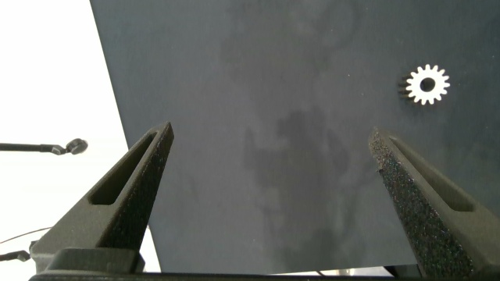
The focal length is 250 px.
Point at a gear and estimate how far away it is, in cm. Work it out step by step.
Location: (427, 74)
Edges: (418, 101), (437, 66)
Apparent span = √((437 - 418)² + (101 - 66)²) = 40 px
Physical span ≈ 4.1 cm
Depth = focal length × physical span / apparent span = 250 × 4.1 / 40 = 25.6 cm
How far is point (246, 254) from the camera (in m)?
0.37
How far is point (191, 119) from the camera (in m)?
0.36
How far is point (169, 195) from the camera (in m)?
0.38
